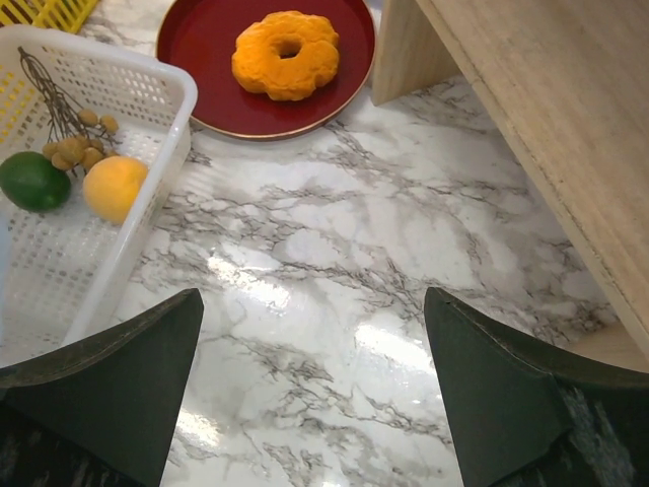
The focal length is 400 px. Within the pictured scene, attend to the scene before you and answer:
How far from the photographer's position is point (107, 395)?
0.087 m

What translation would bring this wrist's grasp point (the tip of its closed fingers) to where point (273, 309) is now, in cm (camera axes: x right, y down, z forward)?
(-5.7, 5.6, 31.9)

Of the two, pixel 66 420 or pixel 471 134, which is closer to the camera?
pixel 66 420

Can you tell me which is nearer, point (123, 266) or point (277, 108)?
point (123, 266)

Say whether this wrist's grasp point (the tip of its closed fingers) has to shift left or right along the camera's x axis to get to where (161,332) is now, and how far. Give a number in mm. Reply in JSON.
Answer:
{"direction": "left", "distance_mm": 42}

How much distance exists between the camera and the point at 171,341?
0.396 ft

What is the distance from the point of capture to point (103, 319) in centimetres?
45.2

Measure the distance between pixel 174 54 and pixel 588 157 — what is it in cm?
53.9

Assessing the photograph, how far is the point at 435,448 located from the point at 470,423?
37.0 cm

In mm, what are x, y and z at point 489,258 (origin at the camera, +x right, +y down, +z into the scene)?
(195, 15, 478)

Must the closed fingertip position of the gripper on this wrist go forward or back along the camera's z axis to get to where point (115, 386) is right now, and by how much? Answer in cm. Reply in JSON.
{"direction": "back", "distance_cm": 6.0}

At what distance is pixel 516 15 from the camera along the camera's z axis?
31.2 centimetres

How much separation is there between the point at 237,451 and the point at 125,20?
618 millimetres

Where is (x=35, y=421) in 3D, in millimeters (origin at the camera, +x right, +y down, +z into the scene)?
(-49, 29, 66)

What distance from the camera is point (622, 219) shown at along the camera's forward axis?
264 millimetres

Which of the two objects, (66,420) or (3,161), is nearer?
(66,420)

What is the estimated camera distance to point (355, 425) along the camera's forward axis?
16.99 inches

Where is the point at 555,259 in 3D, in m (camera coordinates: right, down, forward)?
(0.275, 0.016, 0.476)

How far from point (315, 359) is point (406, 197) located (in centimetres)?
22.6

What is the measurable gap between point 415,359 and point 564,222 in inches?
9.33

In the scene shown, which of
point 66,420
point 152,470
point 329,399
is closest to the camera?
point 66,420

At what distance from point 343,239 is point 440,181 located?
14.7 centimetres

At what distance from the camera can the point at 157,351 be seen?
4.37 inches

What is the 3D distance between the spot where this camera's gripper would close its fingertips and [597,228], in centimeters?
22.1

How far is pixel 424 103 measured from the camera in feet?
1.769

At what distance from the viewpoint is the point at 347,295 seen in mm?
470

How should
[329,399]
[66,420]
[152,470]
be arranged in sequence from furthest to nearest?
1. [329,399]
2. [152,470]
3. [66,420]
